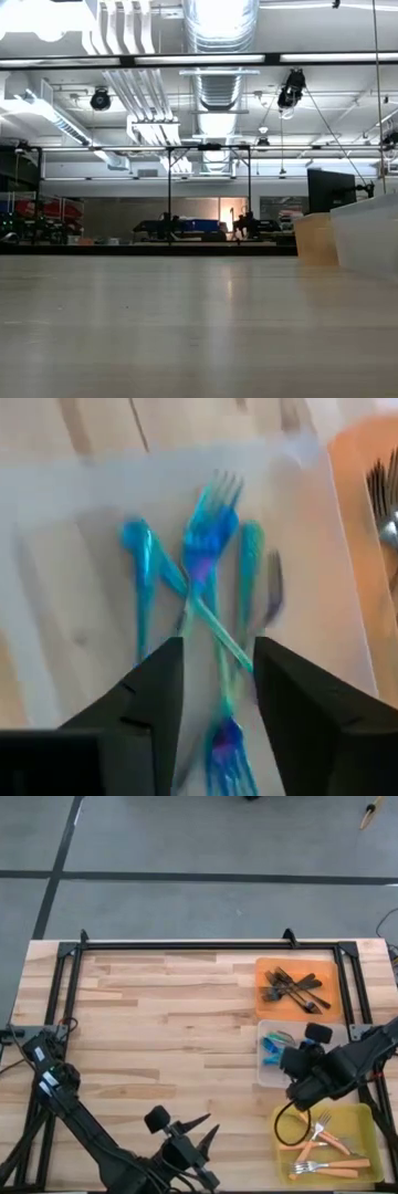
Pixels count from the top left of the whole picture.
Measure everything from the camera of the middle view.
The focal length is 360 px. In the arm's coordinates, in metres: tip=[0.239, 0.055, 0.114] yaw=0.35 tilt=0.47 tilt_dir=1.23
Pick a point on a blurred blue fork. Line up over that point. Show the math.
Blurred blue fork: at (224, 729)
Spot straight below the gripper: (147, 623)
Gap right in the image ≈ 0.050 m
Gap up in the image ≈ -0.072 m
Image right, in the arm's axes = (cos(yaw), sin(yaw)) = (cos(0.35), sin(0.35)) = (0.939, 0.343)
Image up, in the arm's axes = (-sin(yaw), cos(yaw)) = (-0.343, 0.939)
Move = gap right × image right + gap up × image up = 0.050 × (0.939, 0.343) + (-0.072) × (-0.343, 0.939) = (0.072, -0.050) m
Target = tip + move = (0.239, 0.055) + (0.072, -0.050) = (0.311, 0.005) m
Length of the move = √(0.072² + (-0.050)²) = 0.088 m
Lined up before the move (within 0.02 m)? 0.088 ≥ 0.02, so no
